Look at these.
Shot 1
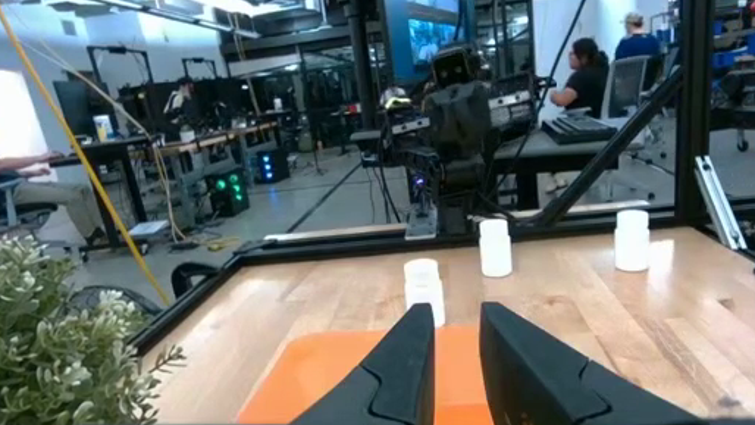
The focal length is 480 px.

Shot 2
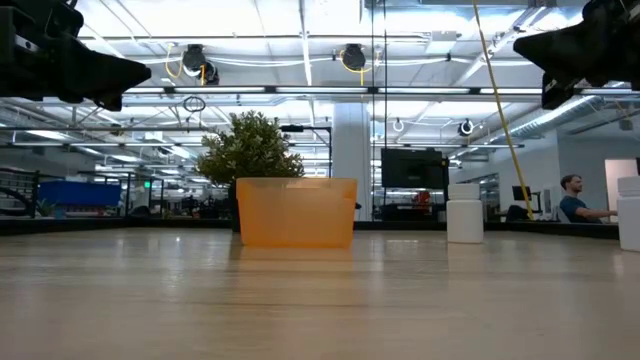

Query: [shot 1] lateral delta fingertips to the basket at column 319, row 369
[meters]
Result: Left 0.081 meters.
